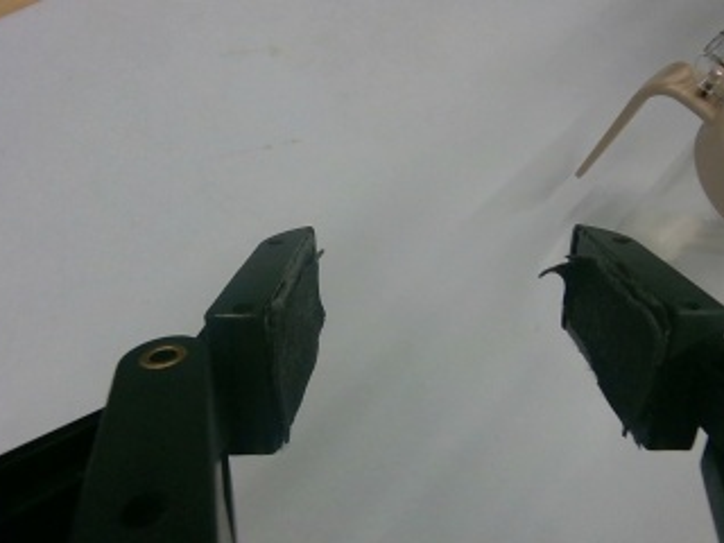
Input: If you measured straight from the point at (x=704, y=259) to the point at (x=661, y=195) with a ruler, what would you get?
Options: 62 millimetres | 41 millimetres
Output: 41 millimetres
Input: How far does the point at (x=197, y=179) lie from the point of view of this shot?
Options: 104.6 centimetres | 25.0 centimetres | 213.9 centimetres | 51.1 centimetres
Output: 25.0 centimetres
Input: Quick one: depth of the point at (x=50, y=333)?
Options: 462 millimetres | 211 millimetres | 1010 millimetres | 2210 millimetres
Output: 211 millimetres
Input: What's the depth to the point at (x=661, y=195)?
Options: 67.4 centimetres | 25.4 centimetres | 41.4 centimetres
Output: 25.4 centimetres
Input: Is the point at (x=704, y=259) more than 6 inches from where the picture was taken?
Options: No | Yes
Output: Yes
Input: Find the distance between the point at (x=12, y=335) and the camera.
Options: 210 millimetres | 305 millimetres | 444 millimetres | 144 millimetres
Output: 210 millimetres
